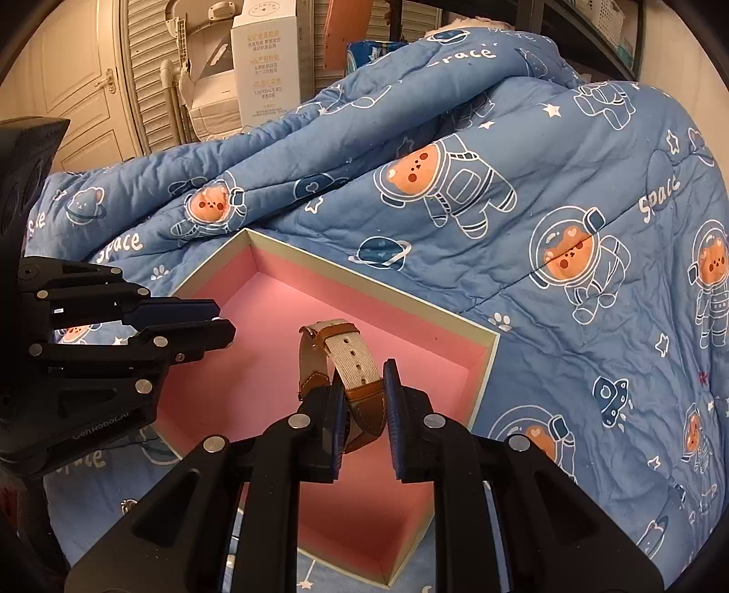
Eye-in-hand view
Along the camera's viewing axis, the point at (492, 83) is 20cm out.
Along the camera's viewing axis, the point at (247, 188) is 23cm out.
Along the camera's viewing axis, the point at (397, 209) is 22cm out.
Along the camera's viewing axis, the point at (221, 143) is 24cm out.
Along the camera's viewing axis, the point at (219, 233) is 25cm out.
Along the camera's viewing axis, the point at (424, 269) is 24cm out.
